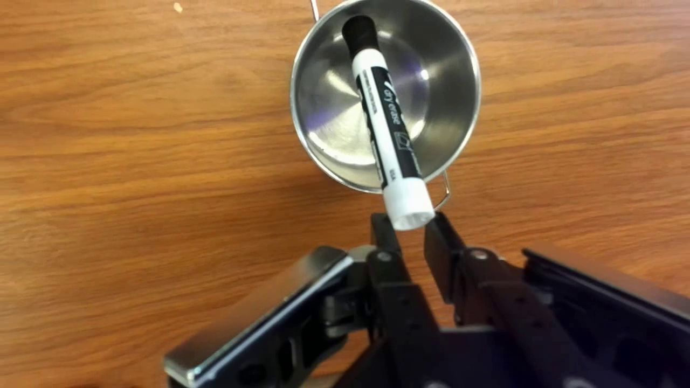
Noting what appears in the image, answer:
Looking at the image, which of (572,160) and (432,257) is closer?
(432,257)

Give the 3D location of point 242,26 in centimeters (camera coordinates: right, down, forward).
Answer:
(-6.2, -10.2, 24.0)

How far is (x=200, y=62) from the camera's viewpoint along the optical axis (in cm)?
24.1

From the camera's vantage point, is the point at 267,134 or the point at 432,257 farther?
the point at 267,134

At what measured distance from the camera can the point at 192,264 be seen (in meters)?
0.270

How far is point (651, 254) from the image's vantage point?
1.042 feet

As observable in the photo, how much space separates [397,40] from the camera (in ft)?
0.715

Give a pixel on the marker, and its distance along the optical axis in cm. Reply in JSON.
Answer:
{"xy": [385, 119], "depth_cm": 16.9}

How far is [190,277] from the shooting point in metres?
0.272

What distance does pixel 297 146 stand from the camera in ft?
0.855

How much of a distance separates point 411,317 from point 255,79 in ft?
0.650

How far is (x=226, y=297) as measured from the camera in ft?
0.914

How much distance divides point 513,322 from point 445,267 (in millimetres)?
37

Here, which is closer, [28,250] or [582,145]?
[28,250]

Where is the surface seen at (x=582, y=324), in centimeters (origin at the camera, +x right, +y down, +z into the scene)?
(6.3, 3.4, 10.5)

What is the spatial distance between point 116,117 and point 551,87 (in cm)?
28.6

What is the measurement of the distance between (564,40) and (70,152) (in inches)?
12.88

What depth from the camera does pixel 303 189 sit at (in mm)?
268
